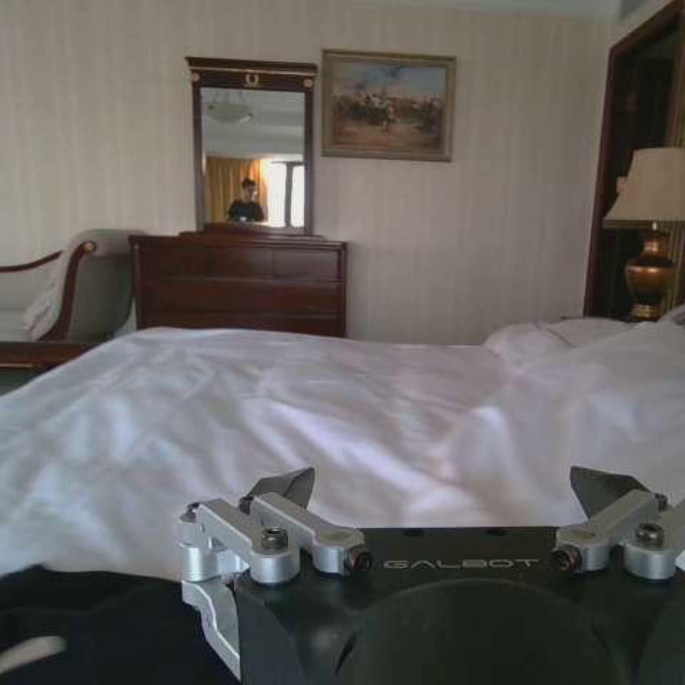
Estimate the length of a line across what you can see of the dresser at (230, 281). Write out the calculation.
Real size ~ 113.5 cm
Endpoints: (133, 277), (344, 287)
Apparent size = sqrt((344 - 133)**2 + (287 - 277)**2) = 211 px
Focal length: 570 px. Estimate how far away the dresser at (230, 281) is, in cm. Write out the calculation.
Distance = focal length * real size / apparent size = 570 * 113.5 / 211 = 306.6 cm
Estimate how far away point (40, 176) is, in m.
3.311
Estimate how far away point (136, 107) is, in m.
3.281
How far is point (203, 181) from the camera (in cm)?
335.2
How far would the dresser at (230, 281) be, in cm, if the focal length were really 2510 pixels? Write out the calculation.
Distance = focal length * real size / apparent size = 2510 * 113.5 / 211 = 1350.2 cm
